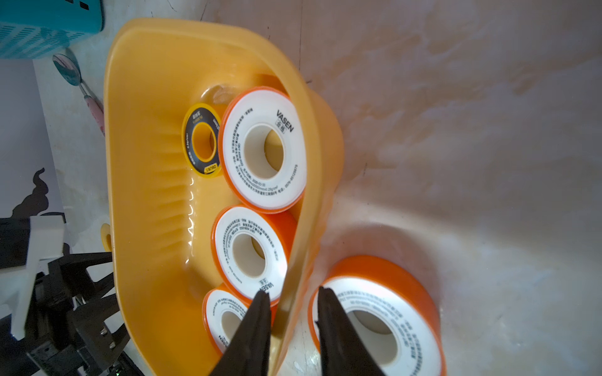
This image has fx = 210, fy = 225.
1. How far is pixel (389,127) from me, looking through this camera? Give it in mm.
117
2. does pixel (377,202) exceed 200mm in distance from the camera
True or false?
false
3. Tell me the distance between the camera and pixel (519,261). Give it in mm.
98
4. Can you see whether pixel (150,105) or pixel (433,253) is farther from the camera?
pixel (150,105)
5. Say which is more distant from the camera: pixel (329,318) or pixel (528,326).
pixel (528,326)
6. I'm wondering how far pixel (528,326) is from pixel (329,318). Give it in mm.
104
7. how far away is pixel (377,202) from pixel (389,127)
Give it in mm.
41
